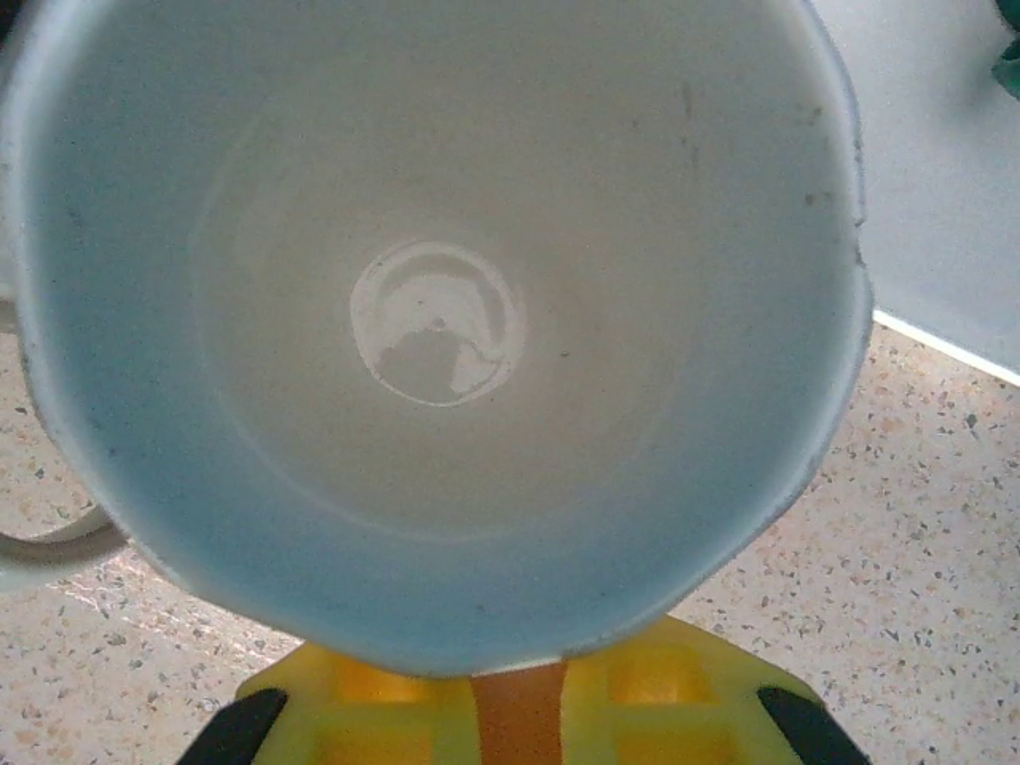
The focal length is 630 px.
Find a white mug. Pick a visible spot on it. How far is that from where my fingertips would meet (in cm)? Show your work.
Where the fingertips would meet: pixel (521, 620), depth ≈ 9.3 cm
White mug: pixel (443, 319), depth ≈ 14.3 cm
Forward = object depth - fingertip depth = 14.3 - 9.3 = 5.0 cm
Right of the fingertips ≈ -1.7 cm
Down from the fingertips ≈ -5.1 cm
Straight-line distance = √(forward² + right² + down²) = √(5.0² + (-1.7)² + (-5.1)²) = 7.3 cm
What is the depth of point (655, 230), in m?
0.090
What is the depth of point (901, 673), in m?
0.185
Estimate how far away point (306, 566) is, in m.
0.064
